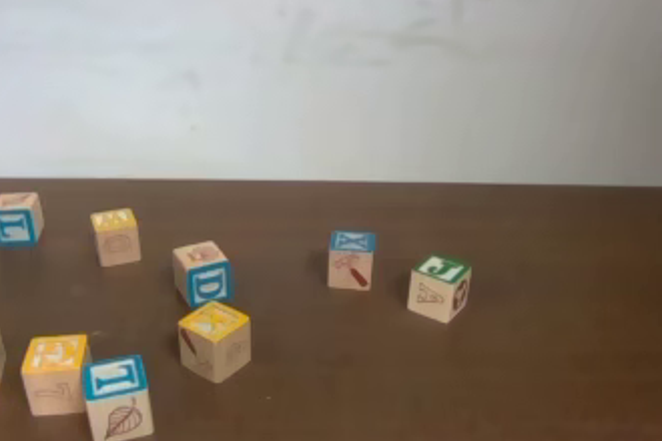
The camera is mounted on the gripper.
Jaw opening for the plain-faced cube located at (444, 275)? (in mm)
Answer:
39 millimeters
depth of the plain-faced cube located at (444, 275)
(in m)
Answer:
0.420 meters
